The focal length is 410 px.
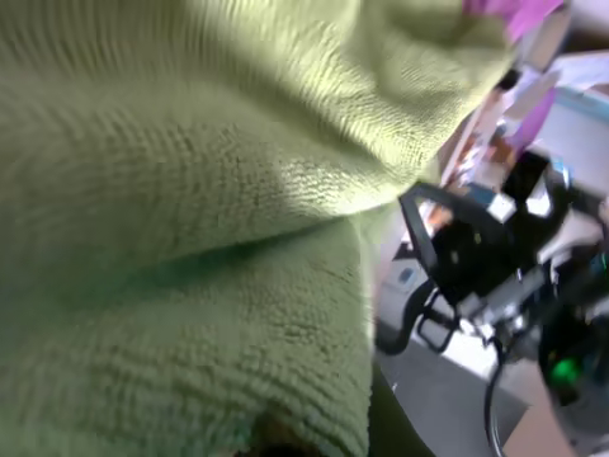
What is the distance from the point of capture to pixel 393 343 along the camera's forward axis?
1848 millimetres

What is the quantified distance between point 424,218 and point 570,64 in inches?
47.67

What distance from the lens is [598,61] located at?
1121mm

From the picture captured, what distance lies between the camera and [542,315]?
306 millimetres

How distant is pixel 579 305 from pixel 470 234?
0.111m

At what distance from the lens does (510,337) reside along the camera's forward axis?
310 millimetres

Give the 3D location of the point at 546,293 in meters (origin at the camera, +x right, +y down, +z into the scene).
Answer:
(0.186, 0.050, 0.299)

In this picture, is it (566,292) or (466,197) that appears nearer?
(466,197)

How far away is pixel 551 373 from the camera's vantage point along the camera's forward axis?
1.018 ft

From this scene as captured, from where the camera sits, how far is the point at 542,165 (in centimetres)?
28.8

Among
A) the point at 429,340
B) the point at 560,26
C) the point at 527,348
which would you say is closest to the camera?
the point at 527,348

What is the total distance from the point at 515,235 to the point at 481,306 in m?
0.059

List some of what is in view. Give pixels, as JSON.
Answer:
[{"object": "green cloth", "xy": [151, 229]}]

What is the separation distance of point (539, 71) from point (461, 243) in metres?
1.068

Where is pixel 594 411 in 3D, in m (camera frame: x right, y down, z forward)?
(0.220, 0.140, 0.291)

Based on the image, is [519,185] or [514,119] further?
[514,119]

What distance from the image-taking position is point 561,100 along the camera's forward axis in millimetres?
2628

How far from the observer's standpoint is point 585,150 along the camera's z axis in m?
2.652
